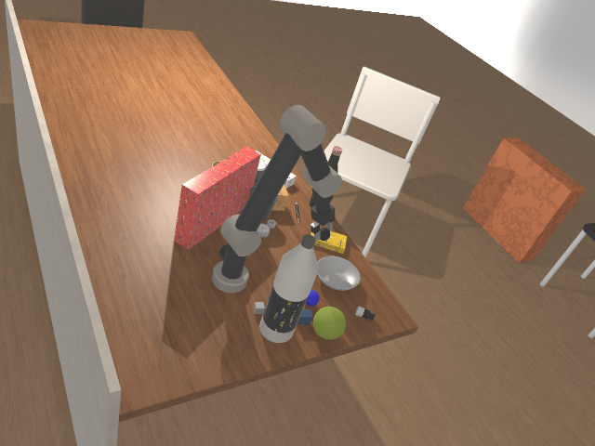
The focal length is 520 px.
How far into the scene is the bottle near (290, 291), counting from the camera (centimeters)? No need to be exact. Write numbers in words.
one hundred sixteen centimetres
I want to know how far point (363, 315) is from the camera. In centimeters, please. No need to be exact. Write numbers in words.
one hundred forty centimetres
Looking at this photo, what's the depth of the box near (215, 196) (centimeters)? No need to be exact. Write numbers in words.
one hundred forty-two centimetres
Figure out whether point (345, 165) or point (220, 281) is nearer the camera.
point (220, 281)
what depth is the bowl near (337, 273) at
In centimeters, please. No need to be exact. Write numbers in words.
one hundred fifty-two centimetres
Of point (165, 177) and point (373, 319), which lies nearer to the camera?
point (373, 319)
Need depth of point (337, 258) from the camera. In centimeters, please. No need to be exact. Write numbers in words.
one hundred fifty-four centimetres
